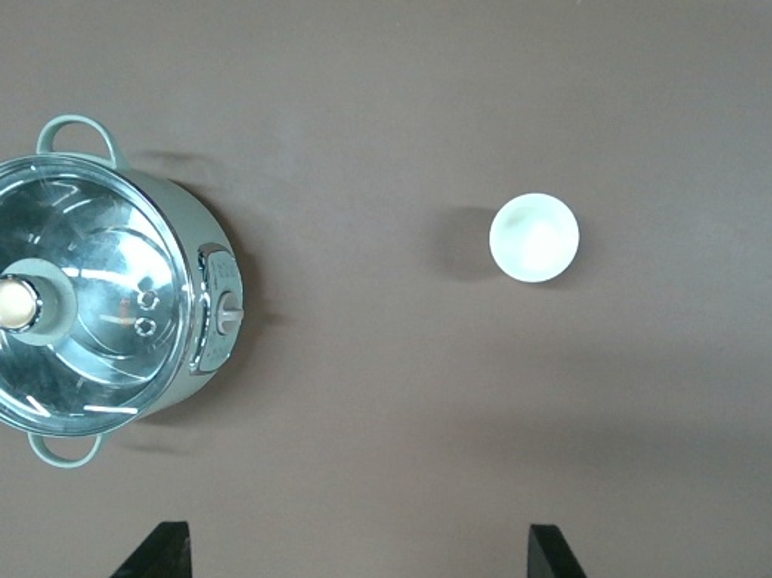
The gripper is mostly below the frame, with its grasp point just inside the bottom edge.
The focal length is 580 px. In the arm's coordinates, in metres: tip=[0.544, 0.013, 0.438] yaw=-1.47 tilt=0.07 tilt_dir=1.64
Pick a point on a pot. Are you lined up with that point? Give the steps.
Pot: at (43, 325)
Going straight down, the gripper lands at: (415, 361)
Offset right in the image ≈ -0.282 m
Offset up in the image ≈ 0.053 m
Image right, in the arm's axes = (cos(yaw), sin(yaw)) = (cos(-1.47), sin(-1.47)) = (0.101, -0.995)
Image up, in the arm's axes = (-sin(yaw), cos(yaw)) = (0.995, 0.101)
Move = offset right * image right + offset up * image up = -0.282 * (0.101, -0.995) + 0.053 * (0.995, 0.101) = (0.024, 0.286) m
Target = tip + move = (0.544, 0.013) + (0.024, 0.286) = (0.568, 0.299) m
Distance to move = sqrt(0.024^2 + 0.286^2) = 0.287 m
Lined up (within 0.02 m)? 0.287 >= 0.02, so no
